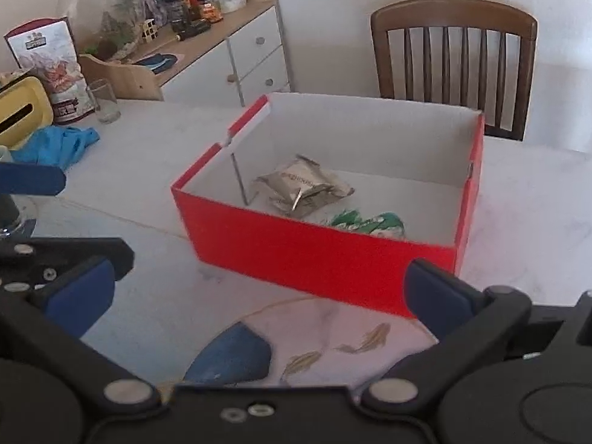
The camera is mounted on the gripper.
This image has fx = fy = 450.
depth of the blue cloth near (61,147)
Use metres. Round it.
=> It's 0.77 metres away.
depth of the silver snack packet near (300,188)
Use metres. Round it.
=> It's 0.52 metres away.
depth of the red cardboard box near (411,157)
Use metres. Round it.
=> It's 0.53 metres away.
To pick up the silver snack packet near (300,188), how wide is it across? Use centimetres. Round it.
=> Probably around 8 centimetres.
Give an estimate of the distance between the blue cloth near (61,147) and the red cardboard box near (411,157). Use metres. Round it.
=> approx 0.60 metres
